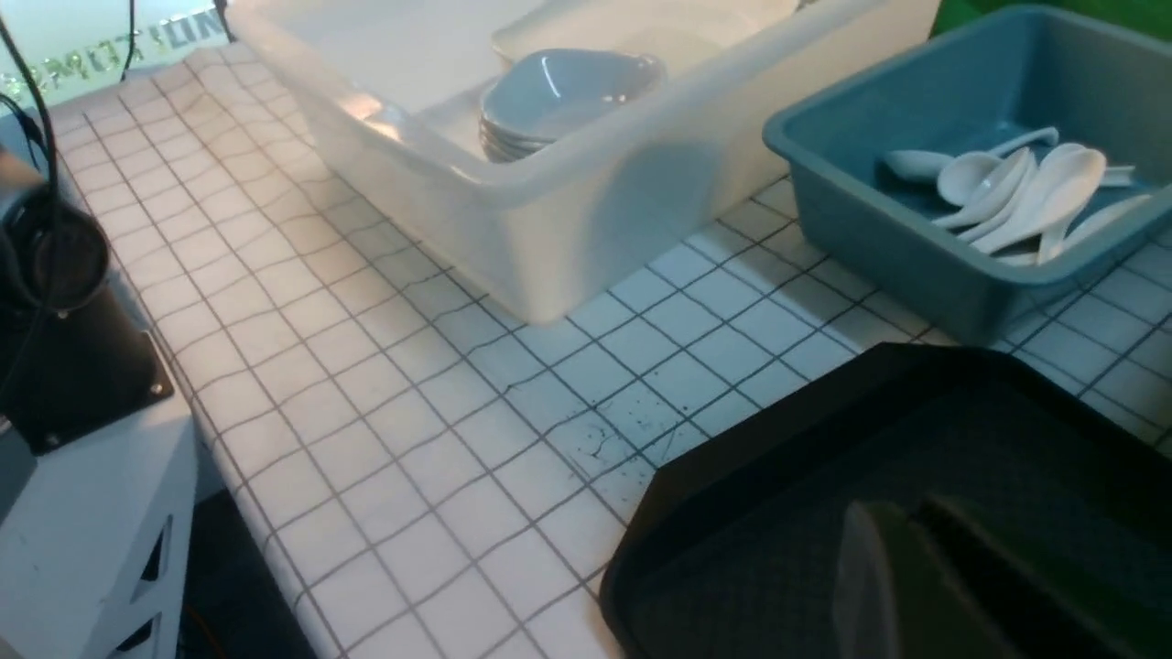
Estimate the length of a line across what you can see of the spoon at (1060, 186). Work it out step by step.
Real size ~ 9.2 cm
Endpoints: (1012, 243), (1093, 150)
Size in pixels = sqrt((1093 - 1012)**2 + (243 - 150)**2) = 123 px
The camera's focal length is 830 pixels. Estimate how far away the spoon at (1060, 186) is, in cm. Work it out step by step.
Depth = focal length * real size / size in pixels = 830 * 9.2 / 123 = 62.1 cm
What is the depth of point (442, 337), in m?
0.607
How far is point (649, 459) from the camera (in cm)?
50.5
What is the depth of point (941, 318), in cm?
54.6
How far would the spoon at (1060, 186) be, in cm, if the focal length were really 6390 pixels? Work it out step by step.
Depth = focal length * real size / size in pixels = 6390 * 9.2 / 123 = 478.0 cm
